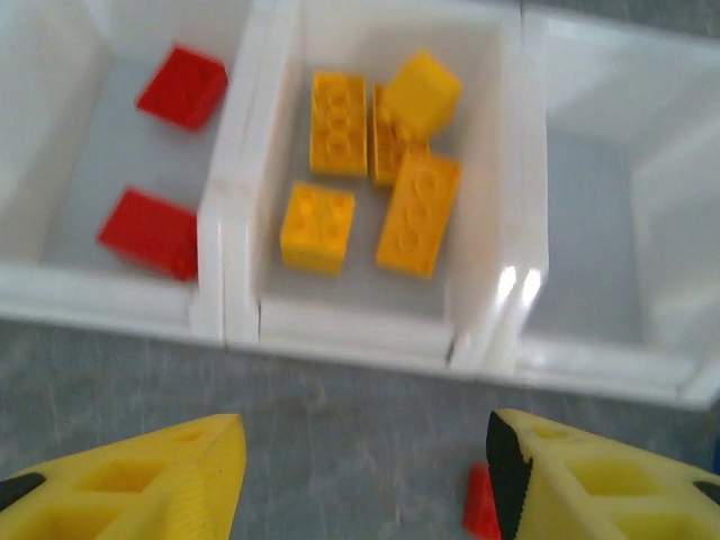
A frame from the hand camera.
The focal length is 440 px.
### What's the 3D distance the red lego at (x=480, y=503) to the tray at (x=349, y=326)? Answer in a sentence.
The distance from the red lego at (x=480, y=503) to the tray at (x=349, y=326) is 0.108 meters.

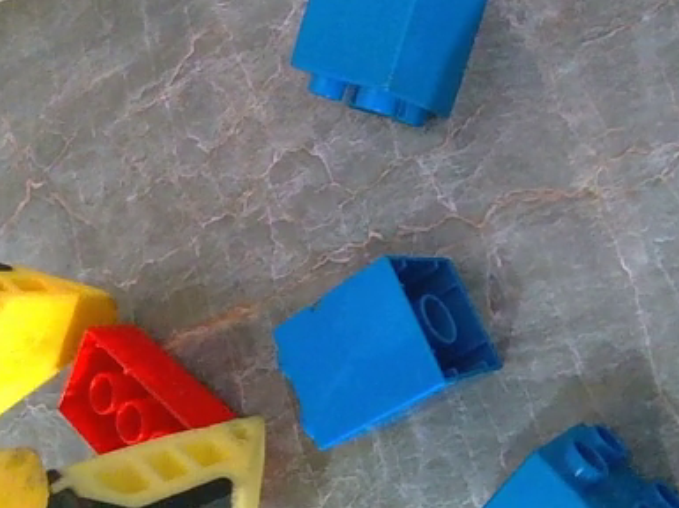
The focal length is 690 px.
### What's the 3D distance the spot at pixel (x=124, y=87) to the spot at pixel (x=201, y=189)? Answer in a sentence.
The distance from the spot at pixel (x=124, y=87) to the spot at pixel (x=201, y=189) is 0.060 meters.

